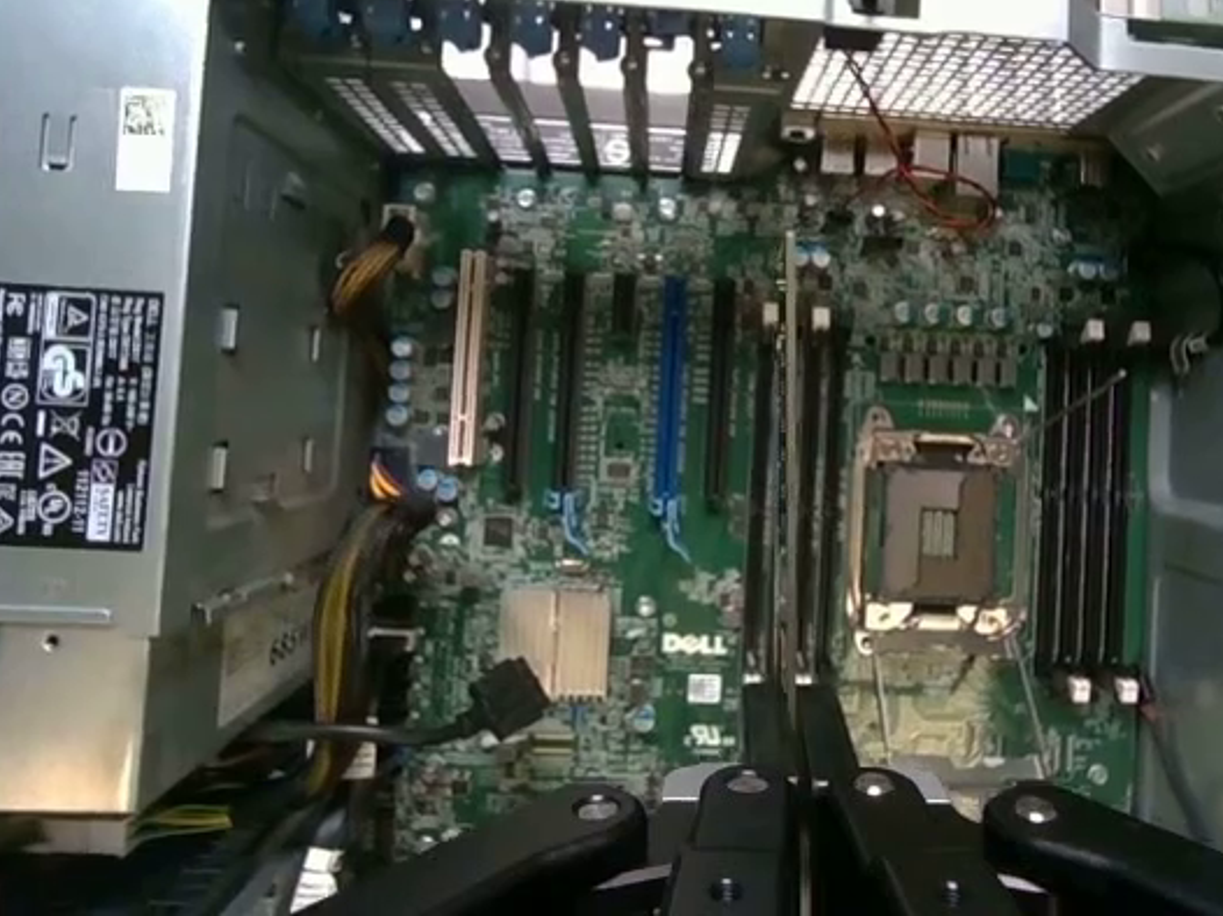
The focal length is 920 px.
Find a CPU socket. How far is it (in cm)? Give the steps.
Pixel: (938, 510)
Edge pixels: (935, 645), (943, 434)
Size in the image = √((943 − 935)² + (645 − 434)²) = 211 px
True size ≈ 8.8 cm
Depth = focal length × true size / size in the image = 920 × 8.8 / 211 = 38.4 cm
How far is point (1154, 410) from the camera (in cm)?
39.4
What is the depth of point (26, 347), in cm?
22.2
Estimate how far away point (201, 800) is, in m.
0.30
